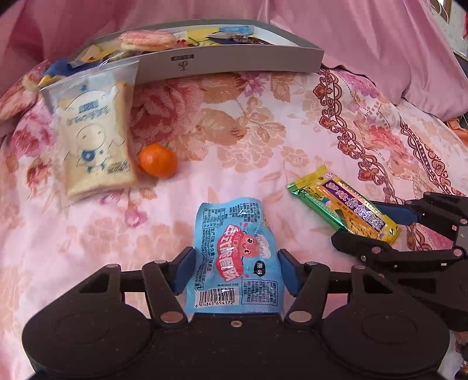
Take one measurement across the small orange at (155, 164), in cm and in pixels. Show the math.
Actual size: about 2.8 cm
Edges: (151, 176), (163, 146)
Apparent size = sqrt((163 - 151)^2 + (176 - 146)^2) = 32 px
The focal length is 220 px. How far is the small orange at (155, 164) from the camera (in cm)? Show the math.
Depth = focal length * actual size / apparent size = 220 * 2.8 / 32 = 19.2 cm
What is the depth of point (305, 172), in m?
0.220
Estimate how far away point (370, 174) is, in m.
0.222
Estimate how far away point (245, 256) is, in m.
0.131
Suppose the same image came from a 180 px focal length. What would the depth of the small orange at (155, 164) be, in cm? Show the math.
Depth = focal length * actual size / apparent size = 180 * 2.8 / 32 = 15.7 cm
